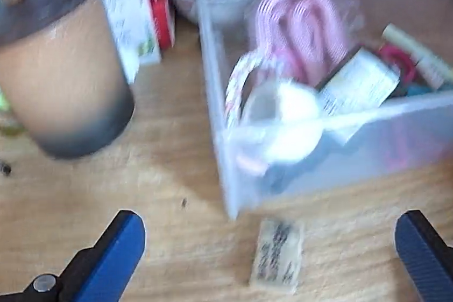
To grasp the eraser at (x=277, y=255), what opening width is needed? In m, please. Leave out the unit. 0.025
